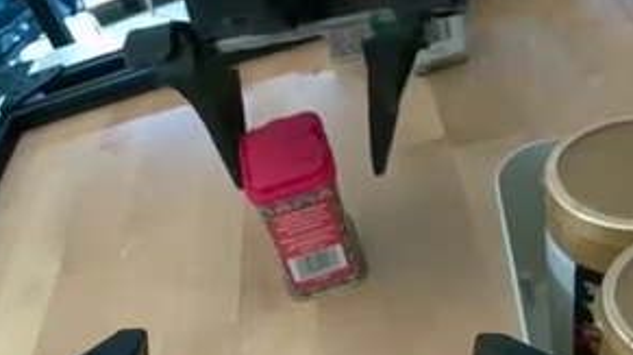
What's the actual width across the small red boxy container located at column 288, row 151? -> 4 centimeters
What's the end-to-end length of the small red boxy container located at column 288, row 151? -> 10 centimeters
